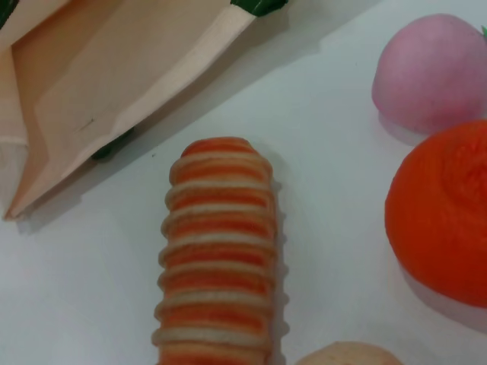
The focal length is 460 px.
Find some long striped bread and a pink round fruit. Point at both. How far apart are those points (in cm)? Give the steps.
Long striped bread: pixel (214, 313), depth ≈ 21.7 cm
Pink round fruit: pixel (430, 83), depth ≈ 23.4 cm
Gap in the image plane ≈ 15.5 cm
Depth gap = 23.4 - 21.7 = 1.7 cm
Distance = √(gap in the image plane² + depth gap²) = √(15.5² + 1.7²) = 15.6 cm
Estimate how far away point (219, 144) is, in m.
0.266
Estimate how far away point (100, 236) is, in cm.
31.1
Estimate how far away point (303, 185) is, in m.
0.280
